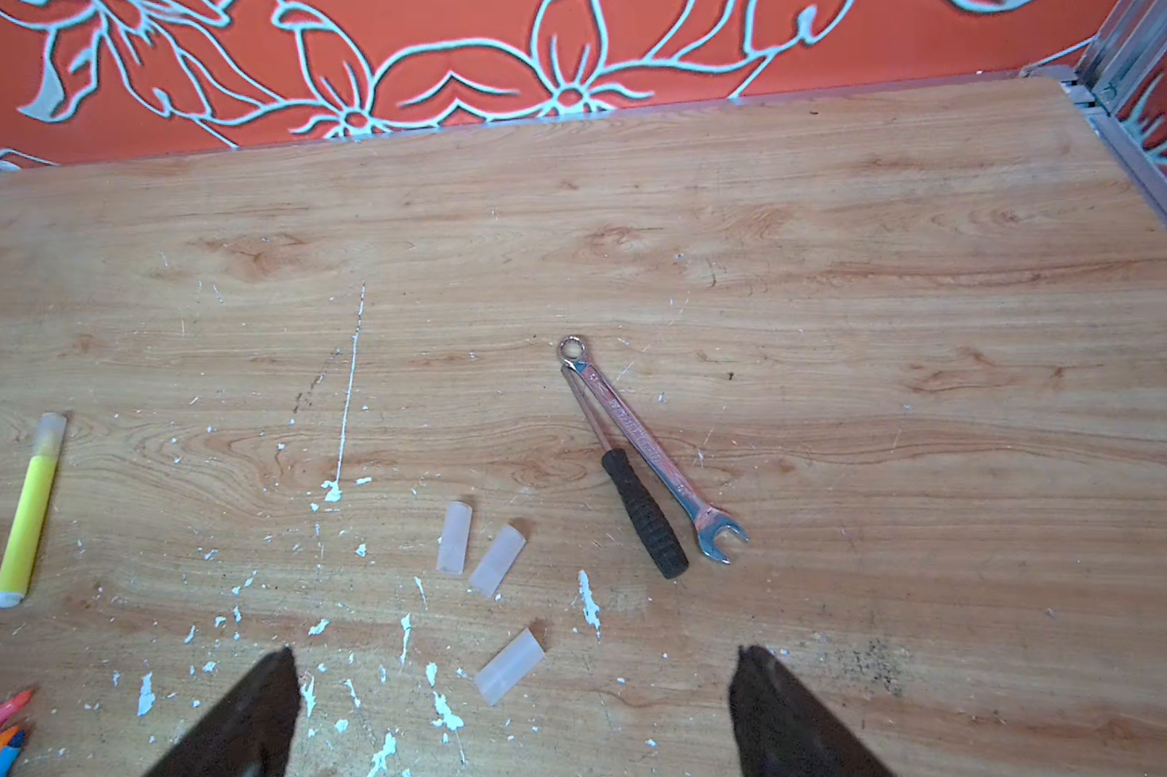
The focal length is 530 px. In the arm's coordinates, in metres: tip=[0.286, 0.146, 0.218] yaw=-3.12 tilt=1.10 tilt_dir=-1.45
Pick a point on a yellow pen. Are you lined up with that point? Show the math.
Yellow pen: pixel (26, 507)
Where the gripper would land if it went straight down: (593, 740)
Offset right in the image ≈ -0.379 m
Offset up in the image ≈ 0.134 m
Image right, in the arm's axes = (cos(yaw), sin(yaw)) = (cos(-3.12), sin(-3.12)) = (-1.000, -0.022)
Image up, in the arm's axes = (-sin(yaw), cos(yaw)) = (0.022, -1.000)
Move = offset right × image right + offset up × image up = -0.379 × (-1.000, -0.022) + 0.134 × (0.022, -1.000) = (0.382, -0.126) m
Target = tip + move = (0.286, 0.146) + (0.382, -0.126) = (0.668, 0.020) m
Distance to move = √(0.382² + (-0.126)²) = 0.402 m
Lined up (within 0.02 m)? 0.402 ≥ 0.02, so no
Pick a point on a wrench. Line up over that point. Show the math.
Wrench: pixel (654, 448)
Where the gripper would land if it went straight down: (593, 740)
Offset right in the image ≈ 0.051 m
Offset up in the image ≈ 0.139 m
Image right, in the arm's axes = (cos(yaw), sin(yaw)) = (cos(-3.12), sin(-3.12)) = (-1.000, -0.022)
Image up, in the arm's axes = (-sin(yaw), cos(yaw)) = (0.022, -1.000)
Move = offset right × image right + offset up × image up = 0.051 × (-1.000, -0.022) + 0.139 × (0.022, -1.000) = (-0.048, -0.140) m
Target = tip + move = (0.286, 0.146) + (-0.048, -0.140) = (0.238, 0.006) m
Distance to move = √((-0.048)² + (-0.140)²) = 0.148 m
Lined up to begin with (within 0.02 m)? 0.148 ≥ 0.02, so no
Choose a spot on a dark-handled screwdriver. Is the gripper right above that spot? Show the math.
Dark-handled screwdriver: pixel (646, 515)
Where the gripper would land if it went straight down: (593, 740)
Offset right in the image ≈ 0.039 m
Offset up in the image ≈ 0.093 m
Image right, in the arm's axes = (cos(yaw), sin(yaw)) = (cos(-3.12), sin(-3.12)) = (-1.000, -0.022)
Image up, in the arm's axes = (-sin(yaw), cos(yaw)) = (0.022, -1.000)
Move = offset right × image right + offset up × image up = 0.039 × (-1.000, -0.022) + 0.093 × (0.022, -1.000) = (-0.037, -0.094) m
Target = tip + move = (0.286, 0.146) + (-0.037, -0.094) = (0.249, 0.052) m
Distance to move = √((-0.037)² + (-0.094)²) = 0.101 m
Lined up (within 0.02 m)? 0.101 ≥ 0.02, so no
